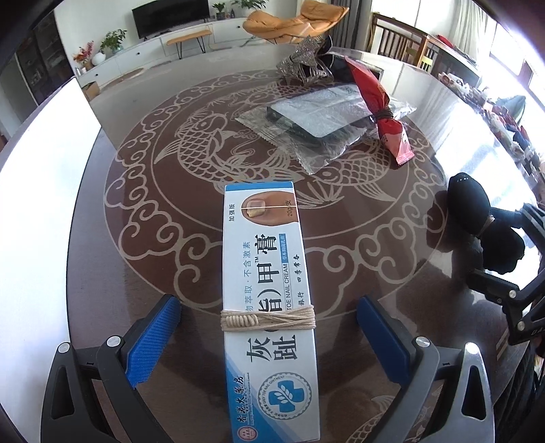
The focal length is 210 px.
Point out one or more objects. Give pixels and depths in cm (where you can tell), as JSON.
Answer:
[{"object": "white board", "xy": [41, 184]}, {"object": "silvery bow", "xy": [303, 61], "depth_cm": 18.9}]

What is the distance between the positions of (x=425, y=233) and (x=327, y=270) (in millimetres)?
95

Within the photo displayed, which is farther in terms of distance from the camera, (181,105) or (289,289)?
(181,105)

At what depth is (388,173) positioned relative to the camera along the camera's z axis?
160 millimetres

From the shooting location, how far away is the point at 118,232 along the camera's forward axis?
138 mm

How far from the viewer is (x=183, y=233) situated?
0.137 meters

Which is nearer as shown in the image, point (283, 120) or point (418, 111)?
point (283, 120)

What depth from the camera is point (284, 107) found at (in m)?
0.182

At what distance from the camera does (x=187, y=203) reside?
14.7 cm

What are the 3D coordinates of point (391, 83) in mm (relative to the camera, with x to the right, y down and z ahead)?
(237, -289, 265)

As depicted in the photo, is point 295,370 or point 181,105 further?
point 181,105

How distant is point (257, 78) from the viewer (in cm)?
24.0

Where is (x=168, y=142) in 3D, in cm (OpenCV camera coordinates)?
(-9.8, -9.4, 17.9)

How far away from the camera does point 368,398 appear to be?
0.089 meters

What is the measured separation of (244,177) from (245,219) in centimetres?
6.1

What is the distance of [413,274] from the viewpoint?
122 mm

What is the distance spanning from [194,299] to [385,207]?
0.152 metres

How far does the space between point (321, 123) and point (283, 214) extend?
12.0 centimetres
